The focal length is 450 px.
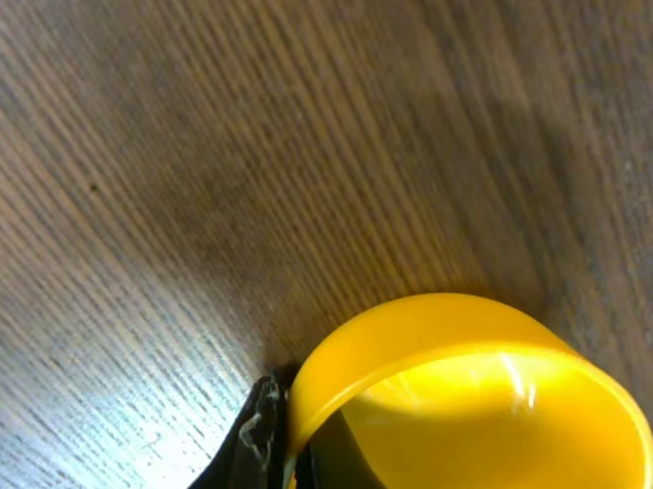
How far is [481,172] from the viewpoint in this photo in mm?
90

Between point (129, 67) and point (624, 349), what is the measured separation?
12.7cm

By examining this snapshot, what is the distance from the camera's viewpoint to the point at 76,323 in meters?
0.09

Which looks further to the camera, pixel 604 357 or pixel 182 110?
pixel 604 357

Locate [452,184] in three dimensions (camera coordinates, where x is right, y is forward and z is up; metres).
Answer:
(0.025, 0.090, 0.012)

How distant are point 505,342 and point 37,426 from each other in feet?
0.32

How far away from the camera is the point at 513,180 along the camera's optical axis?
92 mm

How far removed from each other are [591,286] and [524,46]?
57mm

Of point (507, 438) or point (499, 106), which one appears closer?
point (499, 106)

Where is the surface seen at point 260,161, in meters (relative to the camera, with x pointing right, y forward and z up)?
(-0.012, 0.081, 0.015)

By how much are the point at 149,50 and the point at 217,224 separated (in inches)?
1.26

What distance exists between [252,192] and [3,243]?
46mm

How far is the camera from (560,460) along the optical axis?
100 mm

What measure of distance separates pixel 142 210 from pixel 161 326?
0.02 m

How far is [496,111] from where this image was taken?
8.7 centimetres

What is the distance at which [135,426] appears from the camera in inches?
3.78

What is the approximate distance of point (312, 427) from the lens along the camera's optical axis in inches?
2.81

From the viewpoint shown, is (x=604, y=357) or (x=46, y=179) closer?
(x=46, y=179)

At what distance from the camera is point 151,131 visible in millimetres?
76

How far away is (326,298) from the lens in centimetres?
9.3

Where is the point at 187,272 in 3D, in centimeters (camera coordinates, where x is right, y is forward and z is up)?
(-2.7, 8.6, -0.6)
